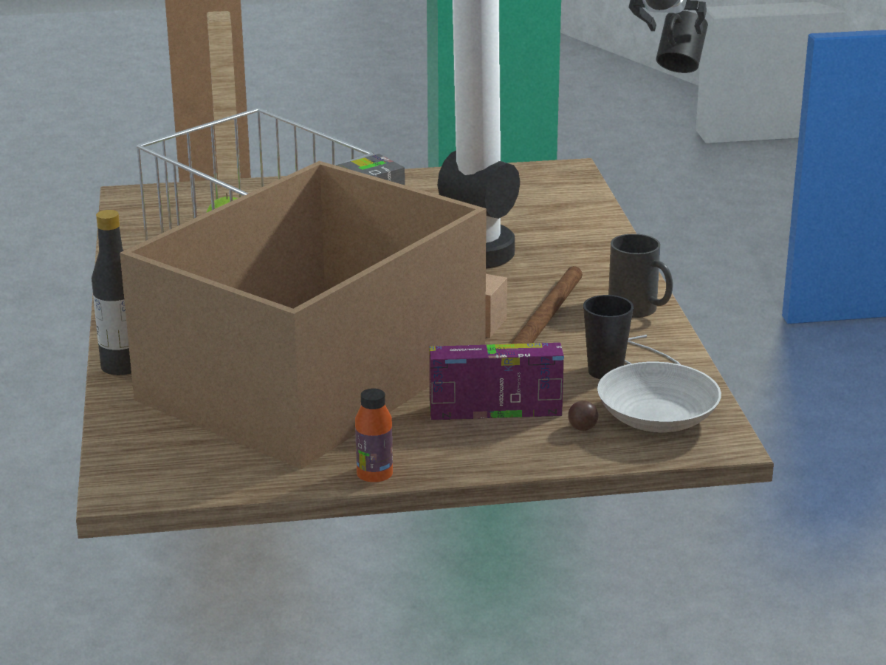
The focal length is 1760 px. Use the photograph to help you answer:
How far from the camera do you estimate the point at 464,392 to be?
2.325 meters

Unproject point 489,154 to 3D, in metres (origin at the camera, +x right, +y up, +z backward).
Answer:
(0.071, 0.273, -2.698)

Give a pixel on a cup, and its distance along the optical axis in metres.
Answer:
(606, 332), 2.396 metres

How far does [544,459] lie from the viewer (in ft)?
7.383

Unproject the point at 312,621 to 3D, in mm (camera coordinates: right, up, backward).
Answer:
(-244, -542, -3305)

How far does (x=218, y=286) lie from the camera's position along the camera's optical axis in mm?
2202

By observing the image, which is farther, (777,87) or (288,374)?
(777,87)

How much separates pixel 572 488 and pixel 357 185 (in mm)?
590

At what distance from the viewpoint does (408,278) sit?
231.0cm

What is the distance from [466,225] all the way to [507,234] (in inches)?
16.19

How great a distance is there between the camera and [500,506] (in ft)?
11.990

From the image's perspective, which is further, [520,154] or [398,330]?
[520,154]

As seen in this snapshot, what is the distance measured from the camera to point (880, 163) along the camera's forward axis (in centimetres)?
422.0

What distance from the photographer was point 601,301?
2443 mm

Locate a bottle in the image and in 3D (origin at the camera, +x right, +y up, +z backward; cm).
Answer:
[110,297], at (-45.3, 4.8, -240.1)

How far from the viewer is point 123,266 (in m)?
2.298

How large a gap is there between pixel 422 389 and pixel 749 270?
242.0 centimetres

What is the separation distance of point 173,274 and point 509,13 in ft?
6.912
